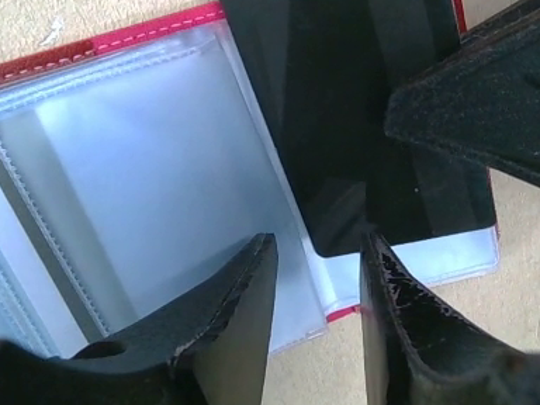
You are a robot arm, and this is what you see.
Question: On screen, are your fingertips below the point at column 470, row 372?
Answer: No.

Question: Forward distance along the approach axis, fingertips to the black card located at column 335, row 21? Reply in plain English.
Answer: The remaining forward travel before the fingers are even with the black card located at column 335, row 21 is 3.0 centimetres.

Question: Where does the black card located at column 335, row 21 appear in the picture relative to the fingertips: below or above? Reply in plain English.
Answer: The black card located at column 335, row 21 appears above the fingertips in the picture.

